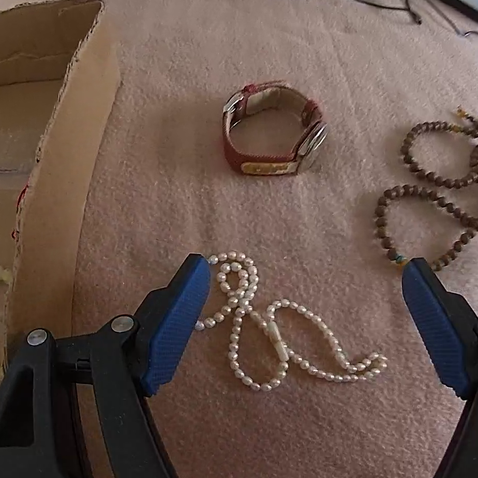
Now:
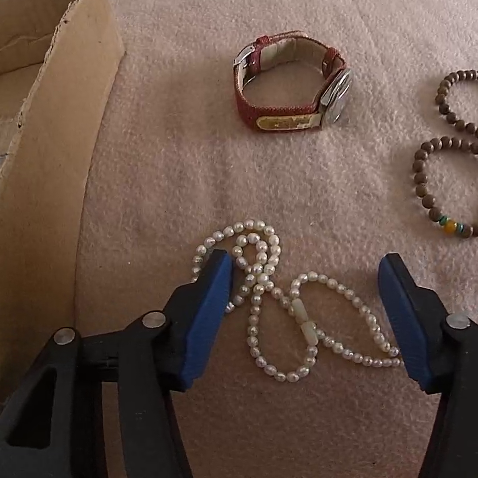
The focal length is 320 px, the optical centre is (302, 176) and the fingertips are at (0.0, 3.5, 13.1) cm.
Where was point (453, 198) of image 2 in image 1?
[410, 240]
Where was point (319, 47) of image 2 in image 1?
[300, 98]
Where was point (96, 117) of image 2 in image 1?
[95, 145]
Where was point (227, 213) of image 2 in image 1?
[212, 243]
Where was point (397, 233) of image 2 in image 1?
[358, 269]
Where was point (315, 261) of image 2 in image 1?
[287, 290]
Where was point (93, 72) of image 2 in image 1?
[96, 104]
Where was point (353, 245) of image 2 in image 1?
[319, 278]
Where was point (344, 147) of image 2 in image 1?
[316, 191]
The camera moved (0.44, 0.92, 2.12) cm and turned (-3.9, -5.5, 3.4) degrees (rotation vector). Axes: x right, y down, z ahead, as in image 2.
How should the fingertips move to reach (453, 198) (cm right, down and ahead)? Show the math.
Match in image 1: (410, 240)
Lens distortion: too large to triangulate
Estimated depth ≈ 14.3 cm
Right of the camera ≈ 7.3 cm
Down from the camera ≈ 1.1 cm
From the fingertips = (right, down, depth) - fingertips = (7.3, 1.1, 14.3) - (0.0, 3.5, 13.1) = (7.3, -2.4, 1.2) cm
Would the fingertips close on that exact spot? no
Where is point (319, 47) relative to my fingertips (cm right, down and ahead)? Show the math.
Match in image 1: (300, 98)
Lens distortion: too large to triangulate
Estimated depth ≈ 16.0 cm
Right of the camera ≈ 0.9 cm
Down from the camera ≈ -6.8 cm
From the fingertips = (right, down, depth) - fingertips = (0.9, -6.8, 16.0) - (0.0, 3.5, 13.1) = (0.9, -10.3, 2.9) cm
Would the fingertips close on that exact spot? no
